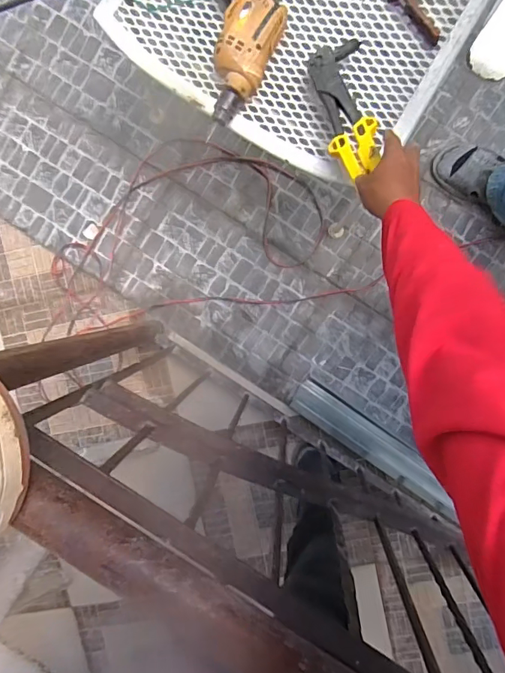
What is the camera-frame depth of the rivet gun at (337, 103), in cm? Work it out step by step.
Opposite edges: (323, 46), (354, 180)
Actual size across the view ≈ 20.0 cm
Size in the image = √((354 - 323)² + (180 - 46)²) = 138 px
Focal length ≈ 450 px
Depth = focal length · actual size / size in the image = 450 · 20.0 / 138 = 65.2 cm
